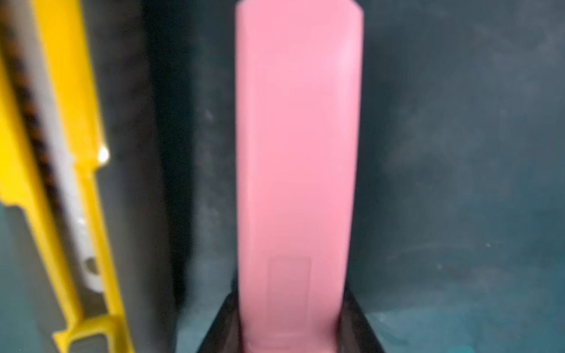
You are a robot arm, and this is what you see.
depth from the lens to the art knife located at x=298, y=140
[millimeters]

62 mm

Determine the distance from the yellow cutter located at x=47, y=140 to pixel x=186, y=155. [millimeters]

29 mm

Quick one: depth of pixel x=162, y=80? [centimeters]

7 cm

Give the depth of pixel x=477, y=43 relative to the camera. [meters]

0.06 m

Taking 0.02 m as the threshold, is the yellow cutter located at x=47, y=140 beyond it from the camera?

Yes

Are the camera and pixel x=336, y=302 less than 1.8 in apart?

No

